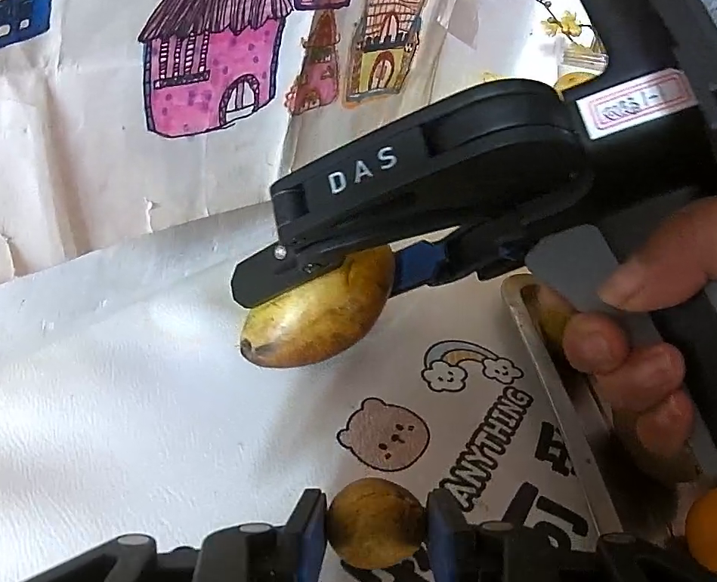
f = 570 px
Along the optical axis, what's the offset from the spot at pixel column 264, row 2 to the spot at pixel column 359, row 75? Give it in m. ~0.091 m
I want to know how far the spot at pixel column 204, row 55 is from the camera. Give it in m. ~0.216 m
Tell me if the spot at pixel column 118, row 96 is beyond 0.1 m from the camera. yep
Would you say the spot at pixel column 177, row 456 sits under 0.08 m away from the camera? nope
